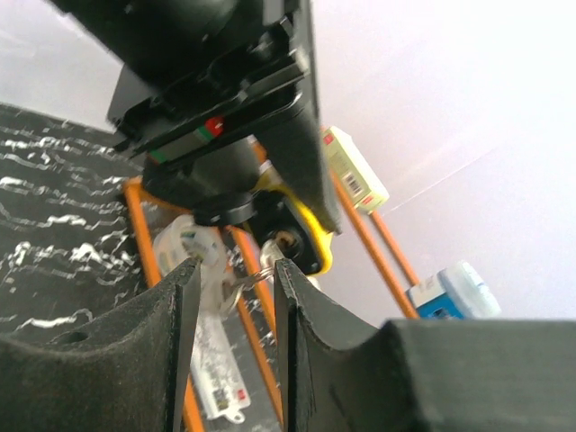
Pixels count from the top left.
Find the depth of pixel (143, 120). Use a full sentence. Seen from the camera, pixel (143, 120) lies at a depth of 13.9 cm.
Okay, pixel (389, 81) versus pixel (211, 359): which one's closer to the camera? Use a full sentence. Of pixel (389, 81) and pixel (211, 359), nearest the camera position is pixel (211, 359).
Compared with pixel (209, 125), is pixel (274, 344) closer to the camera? no
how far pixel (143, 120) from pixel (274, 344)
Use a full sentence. Taking depth into account, pixel (143, 120) and pixel (274, 344) are 55.3 cm apart.
